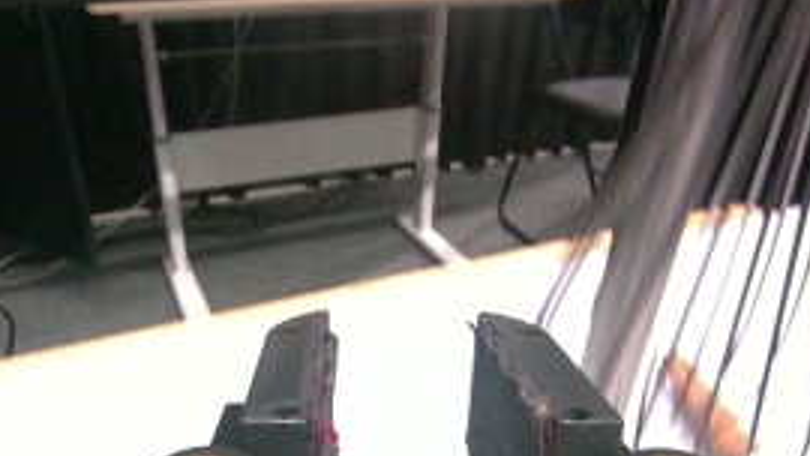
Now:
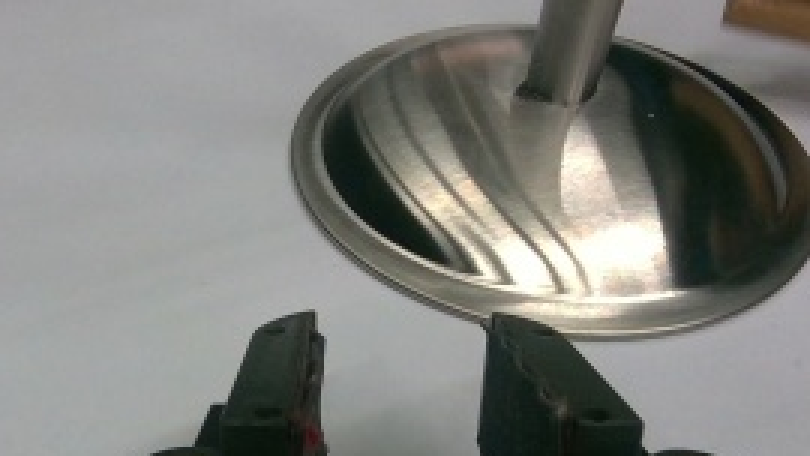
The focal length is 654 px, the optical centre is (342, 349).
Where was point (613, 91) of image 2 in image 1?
out of view
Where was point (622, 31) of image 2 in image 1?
out of view
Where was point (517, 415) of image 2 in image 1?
on the gripper
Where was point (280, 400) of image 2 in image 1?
on the gripper
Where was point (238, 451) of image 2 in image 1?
on the gripper
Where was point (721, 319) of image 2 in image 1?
out of view
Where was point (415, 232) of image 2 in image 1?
out of view
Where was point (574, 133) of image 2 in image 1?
out of view
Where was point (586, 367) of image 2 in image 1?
on the gripper
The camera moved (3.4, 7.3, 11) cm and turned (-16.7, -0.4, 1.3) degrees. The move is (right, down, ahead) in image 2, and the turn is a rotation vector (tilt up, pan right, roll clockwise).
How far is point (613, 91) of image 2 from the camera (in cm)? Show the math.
In image 1: out of view, so can't triangulate
Depth ≈ 19.2 cm
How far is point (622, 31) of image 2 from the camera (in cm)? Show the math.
In image 1: out of view, so can't triangulate
Depth ≈ 23.8 cm
